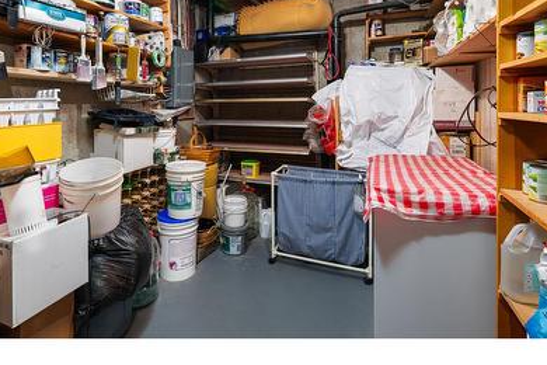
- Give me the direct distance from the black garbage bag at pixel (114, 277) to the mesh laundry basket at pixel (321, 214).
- Approximately 4.7 feet
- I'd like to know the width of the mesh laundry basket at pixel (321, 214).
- Approximately 2.4 feet
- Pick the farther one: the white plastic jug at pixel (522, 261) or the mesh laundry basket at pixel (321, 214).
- The mesh laundry basket
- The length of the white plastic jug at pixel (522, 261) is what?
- Approximately 0.9 feet
